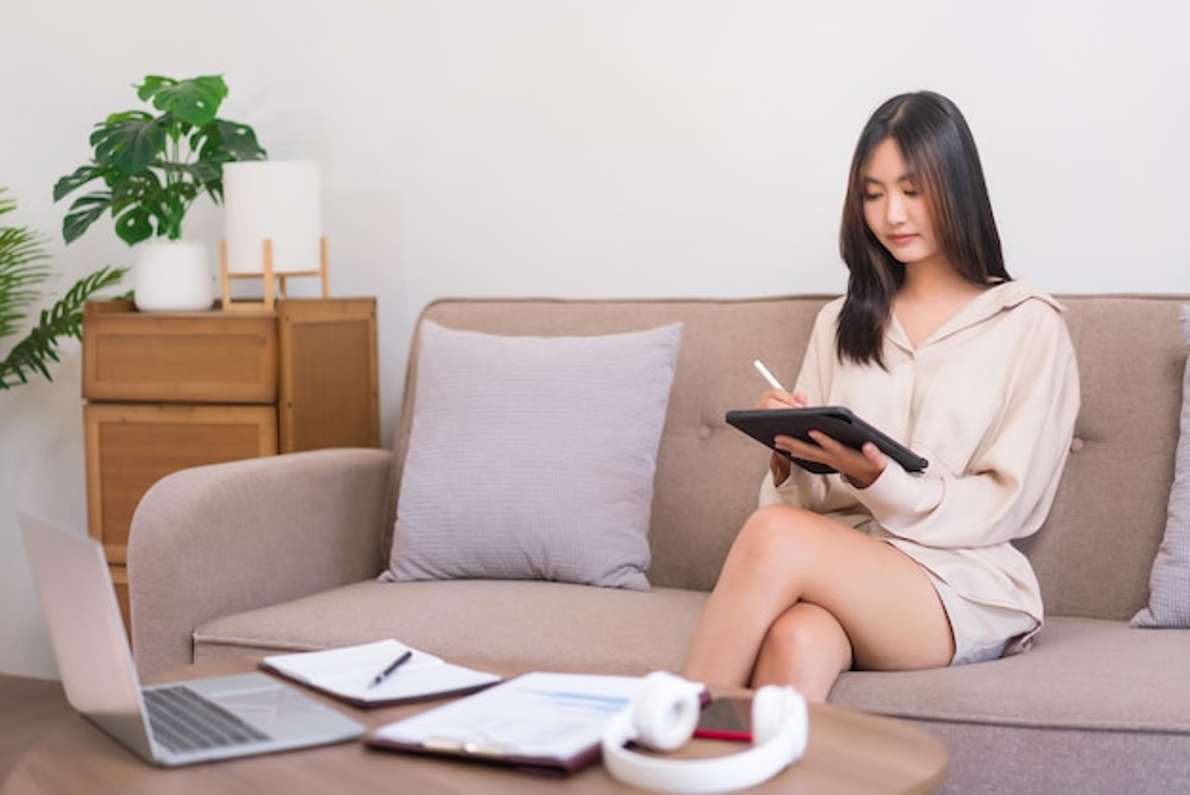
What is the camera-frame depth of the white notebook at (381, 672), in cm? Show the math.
Edges: (262, 660), (502, 678)
Actual size across the view: about 25.9 cm
Size in the image = sqrt((502 - 262)^2 + (678 - 660)^2) = 241 px
Focal length: about 1590 px
Depth = focal length * actual size / size in the image = 1590 * 25.9 / 241 = 170.9 cm
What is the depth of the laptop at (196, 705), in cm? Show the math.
Edges: (19, 513), (352, 741)
Actual size across the view: about 38.4 cm
Size in the image = sqrt((352 - 19)^2 + (741 - 513)^2) = 404 px
Depth = focal length * actual size / size in the image = 1590 * 38.4 / 404 = 151.1 cm
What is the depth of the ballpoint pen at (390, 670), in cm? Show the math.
Edges: (368, 687), (412, 650)
Actual size across the view: about 6.2 cm
Size in the image = sqrt((412 - 368)^2 + (687 - 650)^2) = 57 px
Depth = focal length * actual size / size in the image = 1590 * 6.2 / 57 = 172.9 cm
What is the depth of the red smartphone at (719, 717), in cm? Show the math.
Edges: (694, 730), (752, 730)
Actual size across the view: about 5.3 cm
Size in the image = 752 - 694 = 58 px
Depth = focal length * actual size / size in the image = 1590 * 5.3 / 58 = 145.3 cm
